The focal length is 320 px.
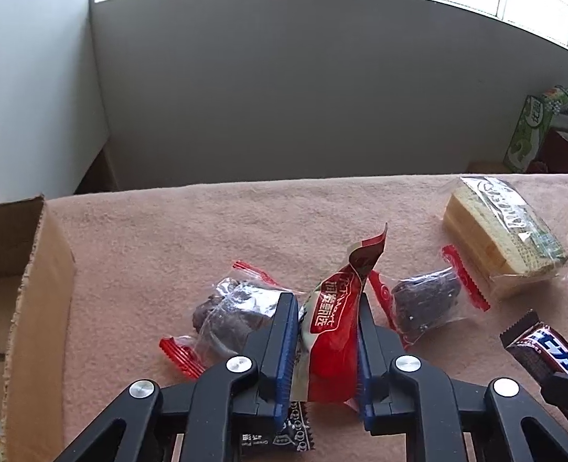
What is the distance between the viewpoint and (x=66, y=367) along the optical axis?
6.21 inches

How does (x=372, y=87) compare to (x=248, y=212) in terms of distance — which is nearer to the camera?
(x=248, y=212)

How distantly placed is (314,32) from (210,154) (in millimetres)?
357

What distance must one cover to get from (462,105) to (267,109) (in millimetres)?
494

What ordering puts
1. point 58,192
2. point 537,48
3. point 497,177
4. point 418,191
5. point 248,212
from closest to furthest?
point 248,212
point 418,191
point 497,177
point 58,192
point 537,48

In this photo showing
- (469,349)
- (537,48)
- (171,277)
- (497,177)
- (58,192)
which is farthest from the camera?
(537,48)

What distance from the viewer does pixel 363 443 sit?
13.6 centimetres

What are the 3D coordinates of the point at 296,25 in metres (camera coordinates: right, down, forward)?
(0.013, -0.404, 0.546)

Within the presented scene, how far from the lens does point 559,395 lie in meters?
0.101

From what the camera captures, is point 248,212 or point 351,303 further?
point 248,212

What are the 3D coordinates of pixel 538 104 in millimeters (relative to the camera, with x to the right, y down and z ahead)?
(691, -347, 630)

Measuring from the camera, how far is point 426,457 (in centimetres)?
4.7

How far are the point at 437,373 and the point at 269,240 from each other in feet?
0.596

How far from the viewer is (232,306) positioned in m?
0.171

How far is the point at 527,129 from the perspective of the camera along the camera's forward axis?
0.697 m

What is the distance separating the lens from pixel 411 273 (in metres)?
0.220

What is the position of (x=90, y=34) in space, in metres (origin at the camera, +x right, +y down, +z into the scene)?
(-0.415, -0.390, 0.486)

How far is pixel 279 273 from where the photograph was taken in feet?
0.721

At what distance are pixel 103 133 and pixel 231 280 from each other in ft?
2.044

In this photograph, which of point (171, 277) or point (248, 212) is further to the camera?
point (248, 212)

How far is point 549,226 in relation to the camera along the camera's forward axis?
25.4 centimetres

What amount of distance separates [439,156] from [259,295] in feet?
2.593

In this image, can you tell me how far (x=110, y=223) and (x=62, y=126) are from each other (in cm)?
35.7
